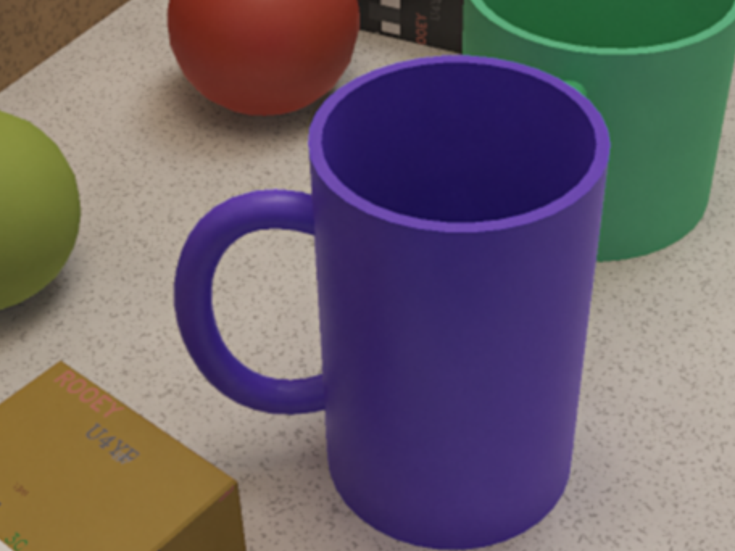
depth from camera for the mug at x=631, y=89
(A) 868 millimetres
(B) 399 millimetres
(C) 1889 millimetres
(B)
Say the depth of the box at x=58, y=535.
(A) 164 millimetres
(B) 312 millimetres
(B)
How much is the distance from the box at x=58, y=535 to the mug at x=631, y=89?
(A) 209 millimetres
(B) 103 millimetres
(A)
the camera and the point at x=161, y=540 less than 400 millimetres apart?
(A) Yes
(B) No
(A)
